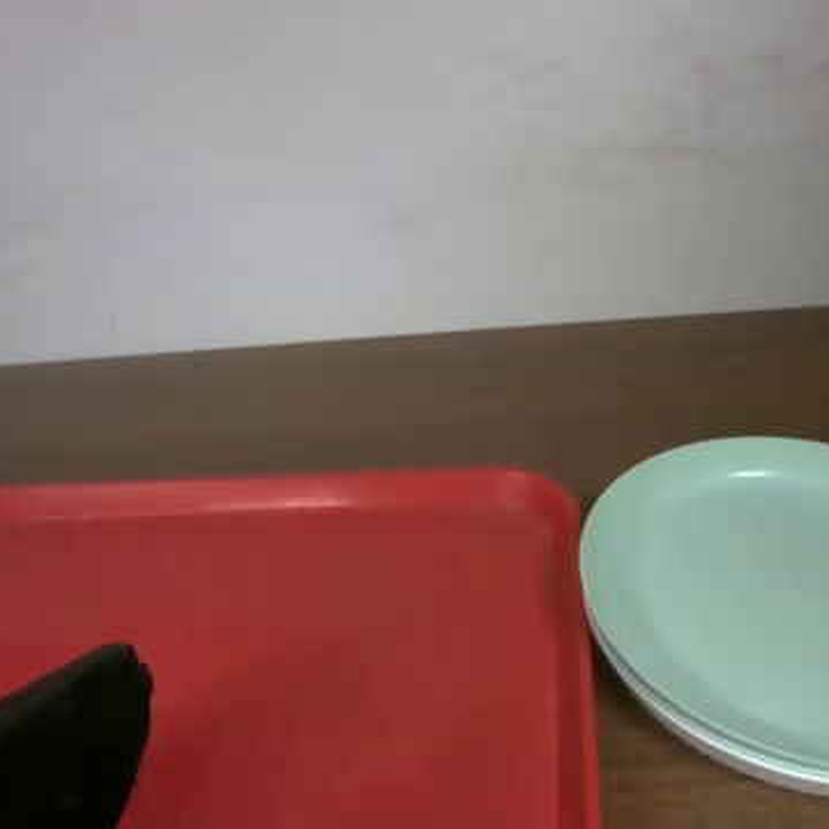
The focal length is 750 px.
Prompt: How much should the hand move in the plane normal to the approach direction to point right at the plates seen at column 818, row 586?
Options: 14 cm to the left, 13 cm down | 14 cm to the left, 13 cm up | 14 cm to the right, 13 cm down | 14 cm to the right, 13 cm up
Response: 14 cm to the right, 13 cm down

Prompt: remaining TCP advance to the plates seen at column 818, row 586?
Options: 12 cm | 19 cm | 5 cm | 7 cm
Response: 19 cm

